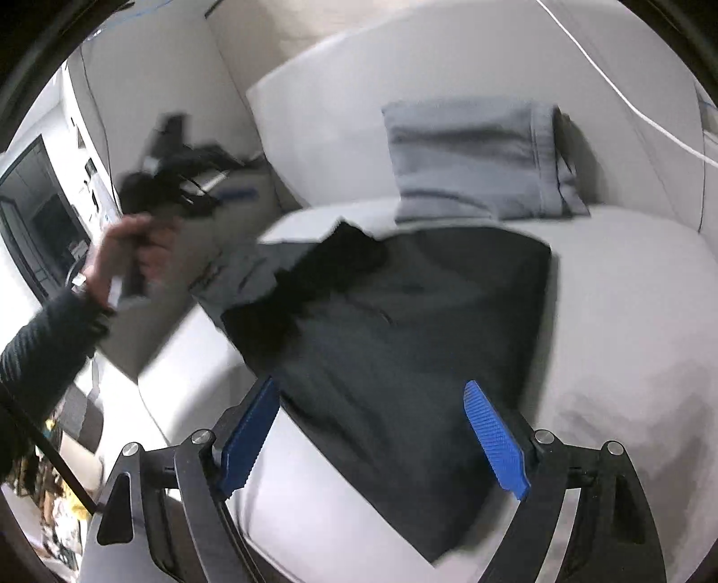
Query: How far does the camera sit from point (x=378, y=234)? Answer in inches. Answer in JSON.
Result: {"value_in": 17.9}
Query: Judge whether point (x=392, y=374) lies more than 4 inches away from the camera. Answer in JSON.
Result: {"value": true}
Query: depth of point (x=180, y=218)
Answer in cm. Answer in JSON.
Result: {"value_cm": 26.9}
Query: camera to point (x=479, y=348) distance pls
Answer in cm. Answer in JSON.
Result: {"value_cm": 22.3}
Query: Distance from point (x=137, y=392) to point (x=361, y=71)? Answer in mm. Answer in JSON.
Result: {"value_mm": 807}
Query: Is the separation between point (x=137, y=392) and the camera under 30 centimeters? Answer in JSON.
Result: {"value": false}
